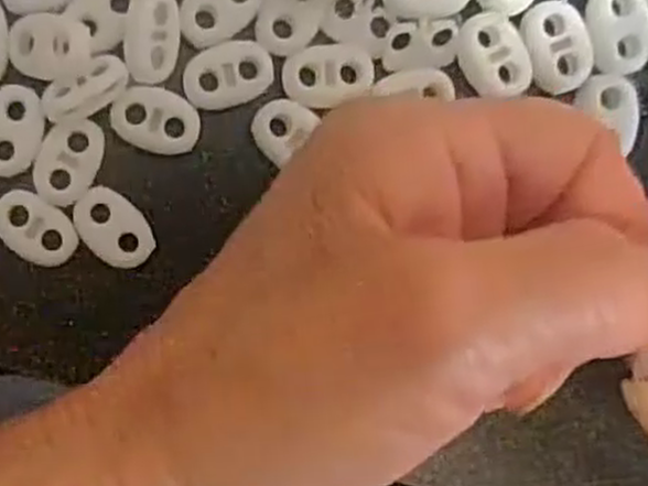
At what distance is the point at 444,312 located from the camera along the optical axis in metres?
0.129

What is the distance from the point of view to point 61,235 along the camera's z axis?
20.8 cm

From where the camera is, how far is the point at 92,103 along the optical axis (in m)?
0.208

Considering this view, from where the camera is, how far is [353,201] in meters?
0.147

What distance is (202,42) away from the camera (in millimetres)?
218

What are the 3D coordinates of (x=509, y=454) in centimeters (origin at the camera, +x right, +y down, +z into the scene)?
(4.7, 5.6, 24.0)

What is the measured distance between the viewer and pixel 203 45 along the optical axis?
21.8cm

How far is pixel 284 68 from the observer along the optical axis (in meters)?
0.222

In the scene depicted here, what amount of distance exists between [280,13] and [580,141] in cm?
8.4

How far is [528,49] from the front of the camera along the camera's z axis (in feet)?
0.772

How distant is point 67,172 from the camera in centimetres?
20.9

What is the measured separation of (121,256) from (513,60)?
10.9 cm

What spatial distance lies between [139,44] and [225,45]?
0.023 meters

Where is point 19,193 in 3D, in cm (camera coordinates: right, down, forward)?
(-7.6, -1.3, 20.6)

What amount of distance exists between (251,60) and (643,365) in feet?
0.369

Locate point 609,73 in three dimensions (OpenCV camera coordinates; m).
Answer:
(0.068, -0.042, 0.241)

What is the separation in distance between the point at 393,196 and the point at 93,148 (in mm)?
94
